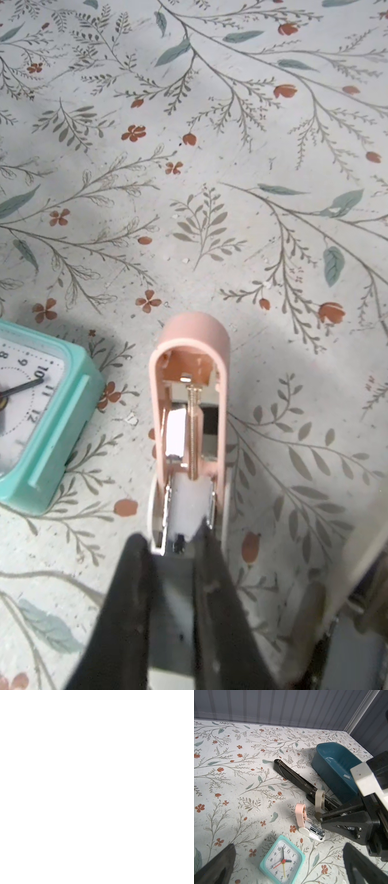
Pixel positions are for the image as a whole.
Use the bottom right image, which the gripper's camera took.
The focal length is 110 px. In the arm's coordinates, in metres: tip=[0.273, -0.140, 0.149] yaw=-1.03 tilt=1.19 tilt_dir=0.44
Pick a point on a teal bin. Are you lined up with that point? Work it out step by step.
Teal bin: at (323, 770)
Going straight down, the gripper lands at: (270, 868)
Gap right in the picture ~ 0.150 m
Gap up in the picture ~ 0.253 m
Picture right, in the arm's axes = (cos(yaw), sin(yaw)) = (cos(-1.03), sin(-1.03)) = (0.515, -0.857)
Picture up, in the arm's axes = (-sin(yaw), cos(yaw)) = (0.857, 0.515)
Move = gap right * picture right + gap up * picture up = 0.150 * (0.515, -0.857) + 0.253 * (0.857, 0.515) = (0.294, 0.002) m
New position = tip + move = (0.273, -0.140) + (0.294, 0.002) = (0.567, -0.138) m
Length of the move = sqrt(0.294**2 + 0.002**2) = 0.294 m
Lined up (within 0.02 m)? 0.294 >= 0.02, so no
